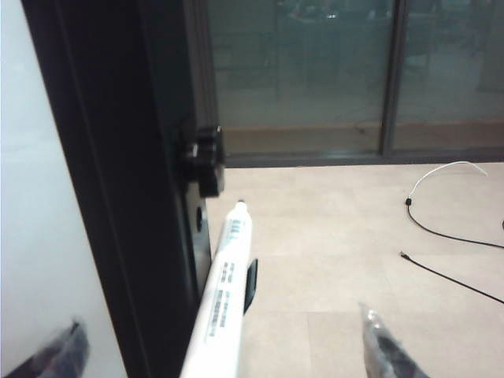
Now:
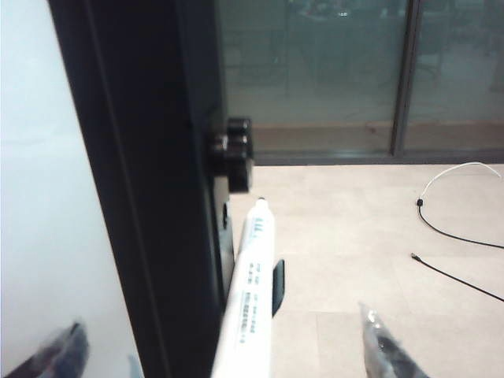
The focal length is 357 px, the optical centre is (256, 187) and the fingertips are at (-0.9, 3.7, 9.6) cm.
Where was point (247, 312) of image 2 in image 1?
[218, 308]
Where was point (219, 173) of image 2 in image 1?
[190, 179]
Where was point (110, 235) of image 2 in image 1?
[90, 240]
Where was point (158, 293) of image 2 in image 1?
[136, 292]
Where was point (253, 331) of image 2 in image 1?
[223, 326]
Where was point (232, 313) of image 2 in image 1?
[205, 308]
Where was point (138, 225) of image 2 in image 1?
[115, 229]
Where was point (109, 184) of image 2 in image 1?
[87, 191]
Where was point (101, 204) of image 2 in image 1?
[80, 210]
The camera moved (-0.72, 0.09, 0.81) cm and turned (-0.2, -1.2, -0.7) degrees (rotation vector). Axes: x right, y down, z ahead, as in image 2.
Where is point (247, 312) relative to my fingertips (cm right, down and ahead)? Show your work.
In image 1: (218, 308)
Lens distortion: small
With the camera's turn undone = (218, 308) rotated by (0.2, 1.2, 0.7) degrees = (224, 306)
Disparity in x = 224 - 247 = -23 px
Pixels from centre = 224 - 256 = -32 px
Depth = (focal length · move right - pixels from centre · move ahead) / disparity = (357 · (-0.72) - (-32) · 0.81) / (-23) = (-257.04 - (-25.92)) / (-23) = -231.12 / (-23) = 10.0 cm
Right of the camera = (x - centre x) · depth / focal length = (247 - 256) · 10.0 / 357 = -0.3 cm
Down from the camera = (y - centre y) · depth / focal length = (312 - 187) · 10.0 / 357 = 3.5 cm
Offset = (right, down, depth) - fingertips = (-0.3, 3.5, 10.0) - (-0.9, 3.7, 9.6) = (0.6, -0.2, 0.4) cm
Would the fingertips close on that exact spot? yes
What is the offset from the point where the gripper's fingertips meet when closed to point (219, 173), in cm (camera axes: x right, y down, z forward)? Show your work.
In image 1: (190, 179)
Lens distortion: small
With the camera's turn undone = (190, 179) rotated by (0.2, 1.2, 0.7) degrees = (198, 177)
Disparity in x = 198 - 219 = -21 px
Pixels from centre = 198 - 256 = -58 px
Depth = (focal length · move right - pixels from centre · move ahead) / disparity = (357 · (-0.72) - (-58) · 0.81) / (-21) = (-257.04 - (-46.98)) / (-21) = -210.06 / (-21) = 10.0 cm
Right of the camera = (x - centre x) · depth / focal length = (219 - 256) · 10.0 / 357 = -1.0 cm
Down from the camera = (y - centre y) · depth / focal length = (173 - 187) · 10.0 / 357 = -0.4 cm
Offset = (right, down, depth) - fingertips = (-1.0, -0.4, 10.0) - (-0.9, 3.7, 9.6) = (-0.1, -4.1, 0.4) cm
Would the fingertips close on that exact spot? no
